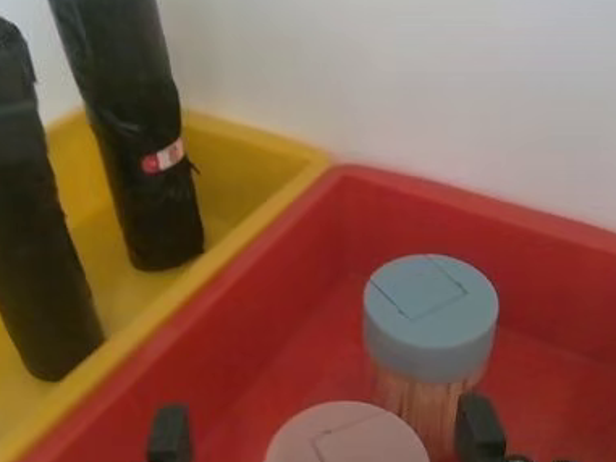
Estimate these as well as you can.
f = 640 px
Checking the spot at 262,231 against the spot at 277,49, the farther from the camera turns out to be the spot at 277,49.
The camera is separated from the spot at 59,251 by 27 cm.
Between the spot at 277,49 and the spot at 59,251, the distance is 15 cm.
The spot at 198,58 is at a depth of 37 cm.
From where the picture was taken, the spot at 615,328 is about 28 cm away.
